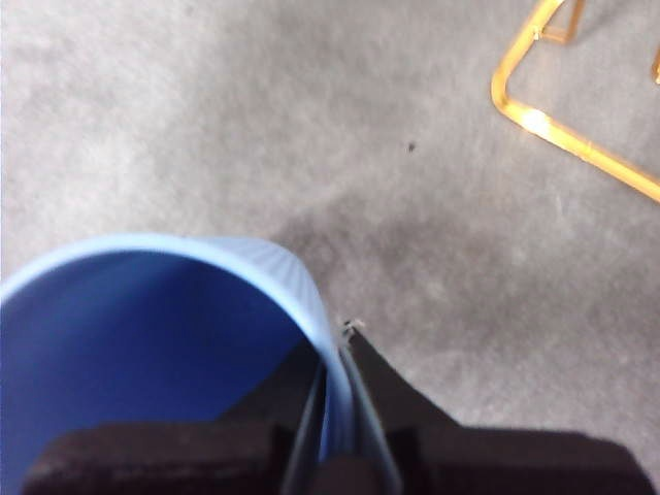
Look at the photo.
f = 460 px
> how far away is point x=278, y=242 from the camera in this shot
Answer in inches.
8.4 inches
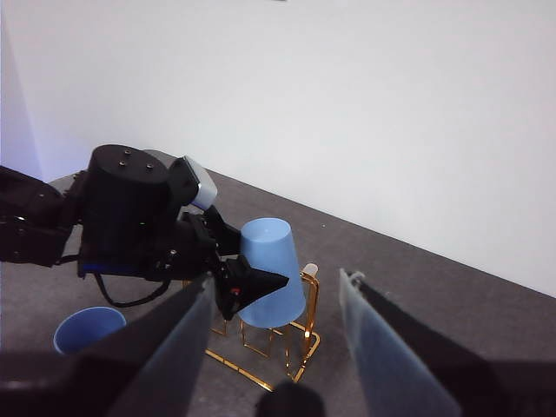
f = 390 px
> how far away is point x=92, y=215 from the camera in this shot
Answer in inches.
12.6 inches
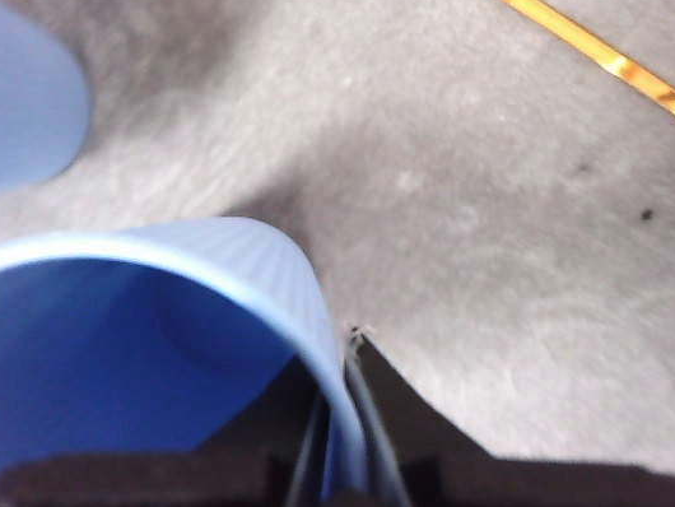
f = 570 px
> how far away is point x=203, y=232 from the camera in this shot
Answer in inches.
5.4 inches
